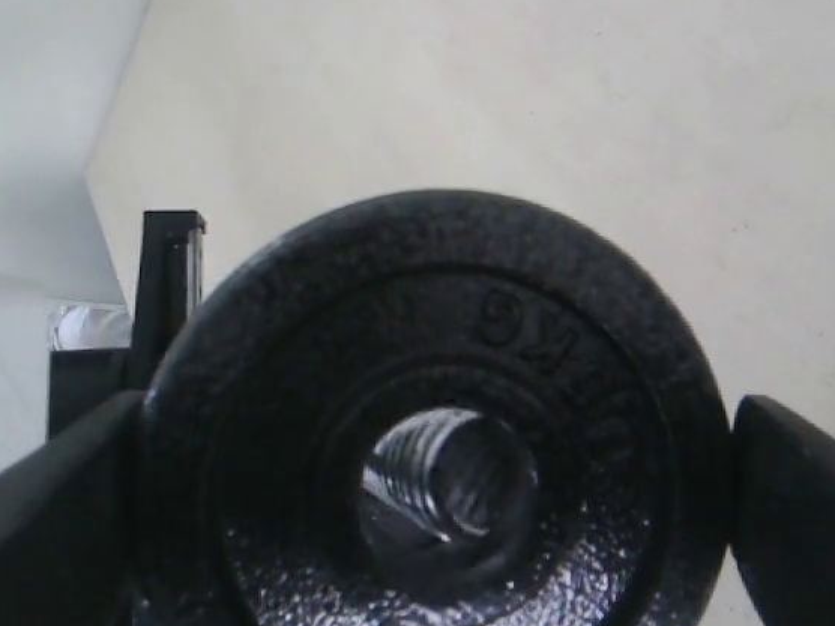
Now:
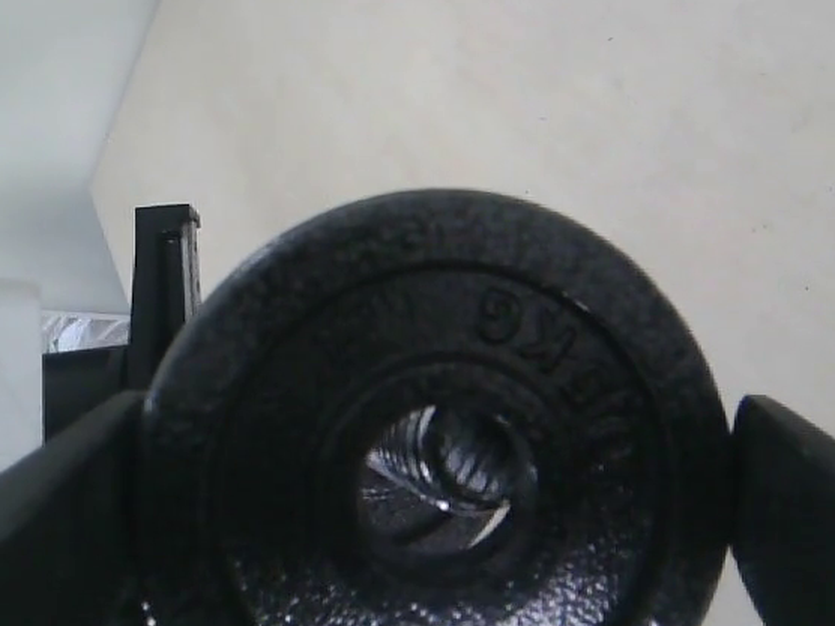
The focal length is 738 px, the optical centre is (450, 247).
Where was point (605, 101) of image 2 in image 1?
[594, 99]
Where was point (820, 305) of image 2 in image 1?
[798, 306]
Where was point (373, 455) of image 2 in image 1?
moved
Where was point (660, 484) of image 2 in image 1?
moved
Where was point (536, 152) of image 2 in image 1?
[525, 149]
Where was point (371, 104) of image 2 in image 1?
[364, 99]
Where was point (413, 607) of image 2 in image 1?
on the gripper
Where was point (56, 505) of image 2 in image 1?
on the gripper
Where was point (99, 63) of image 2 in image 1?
[99, 55]
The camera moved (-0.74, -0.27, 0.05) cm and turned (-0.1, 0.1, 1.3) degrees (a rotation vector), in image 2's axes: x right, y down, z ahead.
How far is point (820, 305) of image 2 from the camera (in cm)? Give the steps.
In image 1: (798, 306)
Lens distortion: small
With the camera's turn undone = (798, 306) rotated by (0.1, -0.1, -1.3) degrees = (798, 297)
Shift in x = 798 - 820 = -22 px
Pixels from centre = 798 - 450 = 348 px
Depth = (focal length · move right - pixels from centre · move ahead) / shift = (738 · (-0.74) - 348 · 0.05) / (-22) = (-546.12 - 17.4) / (-22) = -563.52 / (-22) = 25.6 cm
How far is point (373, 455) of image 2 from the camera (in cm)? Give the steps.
In image 1: it moved, so can't triangulate
Estimated depth ≈ 10.0 cm
